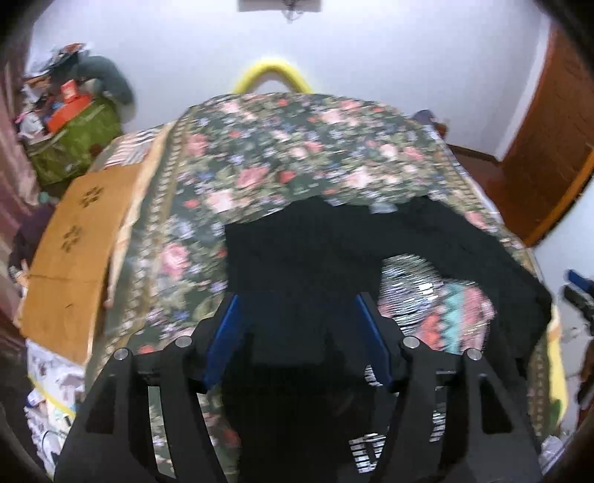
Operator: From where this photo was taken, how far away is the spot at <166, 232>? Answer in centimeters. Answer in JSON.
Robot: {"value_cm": 33.2}
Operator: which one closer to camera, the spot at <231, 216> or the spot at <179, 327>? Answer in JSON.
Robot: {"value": "spot at <179, 327>"}
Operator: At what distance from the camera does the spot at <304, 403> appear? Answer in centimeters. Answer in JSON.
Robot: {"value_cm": 15.2}
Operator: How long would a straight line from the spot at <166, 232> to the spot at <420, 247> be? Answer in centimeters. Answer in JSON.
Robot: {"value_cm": 36.7}
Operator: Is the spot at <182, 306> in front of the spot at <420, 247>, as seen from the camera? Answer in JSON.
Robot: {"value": false}
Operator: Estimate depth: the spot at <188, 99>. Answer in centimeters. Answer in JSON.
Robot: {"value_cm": 103.9}
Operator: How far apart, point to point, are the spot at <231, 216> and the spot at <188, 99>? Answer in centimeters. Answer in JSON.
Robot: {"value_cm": 114.8}
